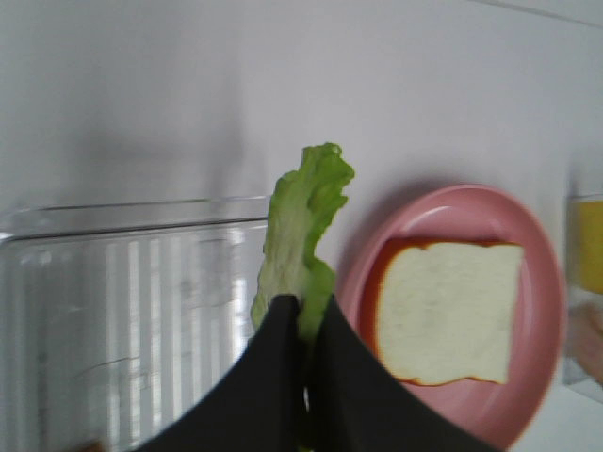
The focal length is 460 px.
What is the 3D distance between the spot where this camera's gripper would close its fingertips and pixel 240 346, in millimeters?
179

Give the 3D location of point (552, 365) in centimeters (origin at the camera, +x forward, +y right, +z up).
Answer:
(37.6, 20.2, -12.9)

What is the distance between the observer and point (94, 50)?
0.823 feet

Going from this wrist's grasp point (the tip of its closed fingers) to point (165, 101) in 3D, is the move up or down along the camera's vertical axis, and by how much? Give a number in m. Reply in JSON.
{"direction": "up", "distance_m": 0.092}

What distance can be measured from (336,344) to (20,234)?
20.6 centimetres

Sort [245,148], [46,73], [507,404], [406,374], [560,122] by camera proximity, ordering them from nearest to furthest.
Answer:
[46,73] → [245,148] → [406,374] → [507,404] → [560,122]

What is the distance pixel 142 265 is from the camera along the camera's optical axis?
0.857 feet

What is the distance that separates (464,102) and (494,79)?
0.133 feet

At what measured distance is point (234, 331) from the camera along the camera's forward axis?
28.5 cm

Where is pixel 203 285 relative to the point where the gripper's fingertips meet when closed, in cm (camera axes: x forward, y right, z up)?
(15.6, -5.7, -1.6)

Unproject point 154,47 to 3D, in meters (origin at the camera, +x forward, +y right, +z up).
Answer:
(0.265, -0.082, 0.089)

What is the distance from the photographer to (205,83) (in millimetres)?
279

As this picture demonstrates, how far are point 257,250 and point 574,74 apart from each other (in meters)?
0.351

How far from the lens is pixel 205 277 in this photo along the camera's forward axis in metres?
0.278

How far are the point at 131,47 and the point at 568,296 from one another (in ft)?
1.376

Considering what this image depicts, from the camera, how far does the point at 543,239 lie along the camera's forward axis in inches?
14.48

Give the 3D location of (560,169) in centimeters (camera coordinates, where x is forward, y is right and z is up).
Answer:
(42.9, 23.8, 3.2)

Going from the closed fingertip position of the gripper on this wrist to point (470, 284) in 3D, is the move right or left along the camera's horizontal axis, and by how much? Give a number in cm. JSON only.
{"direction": "right", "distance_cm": 12.5}

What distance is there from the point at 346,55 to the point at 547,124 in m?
0.216

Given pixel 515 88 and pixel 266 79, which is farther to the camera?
pixel 515 88

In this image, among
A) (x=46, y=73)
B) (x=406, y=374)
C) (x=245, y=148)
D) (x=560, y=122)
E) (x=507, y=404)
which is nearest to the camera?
(x=46, y=73)

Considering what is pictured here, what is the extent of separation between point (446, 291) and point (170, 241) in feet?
0.634

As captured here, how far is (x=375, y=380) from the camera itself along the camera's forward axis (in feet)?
0.256

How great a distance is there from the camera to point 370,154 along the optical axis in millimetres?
333

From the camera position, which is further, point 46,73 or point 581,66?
point 581,66

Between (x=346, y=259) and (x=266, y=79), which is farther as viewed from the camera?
(x=346, y=259)

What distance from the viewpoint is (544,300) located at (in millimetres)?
385
